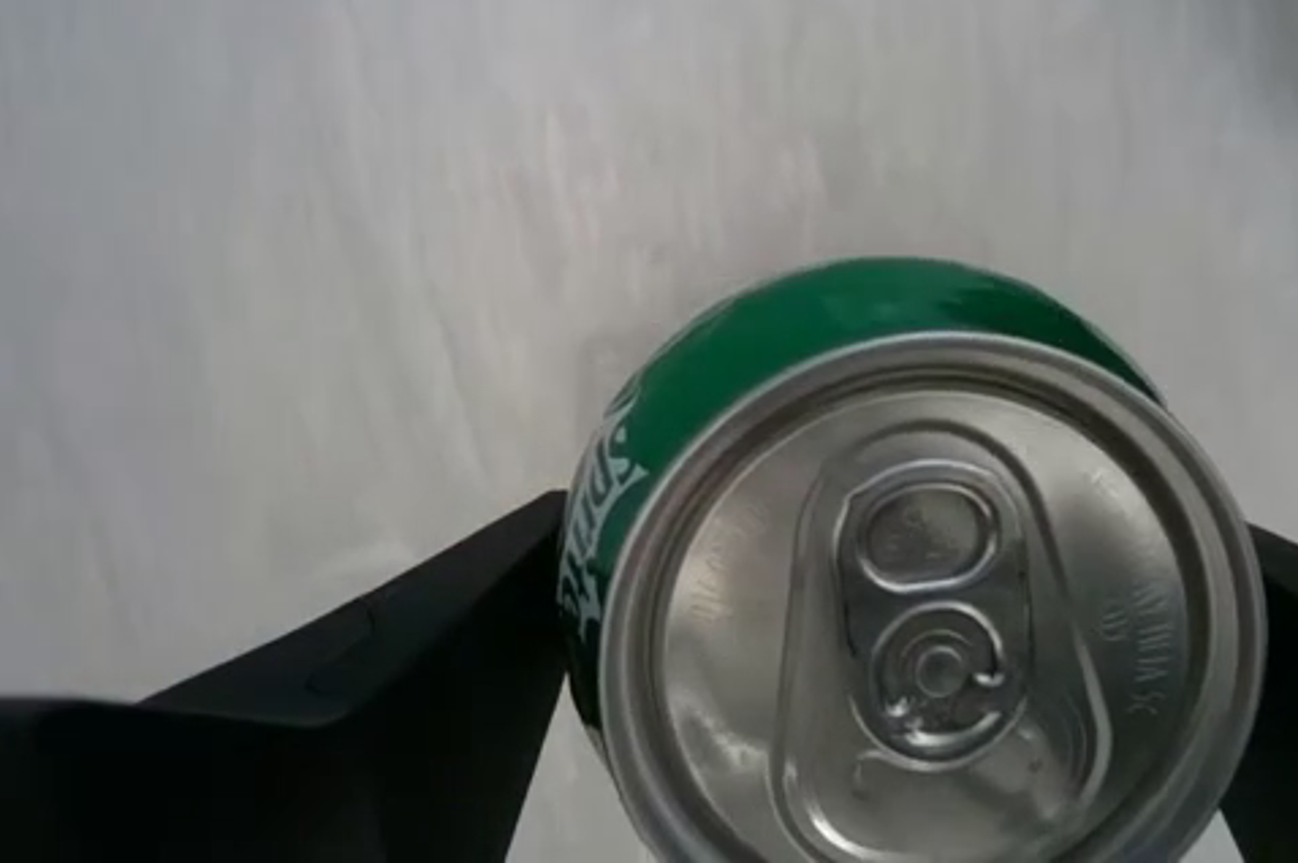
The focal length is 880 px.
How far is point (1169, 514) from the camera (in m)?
0.070
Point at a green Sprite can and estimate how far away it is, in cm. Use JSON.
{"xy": [911, 595], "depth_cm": 6.9}
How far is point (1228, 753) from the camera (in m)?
0.070
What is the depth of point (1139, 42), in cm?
18.8
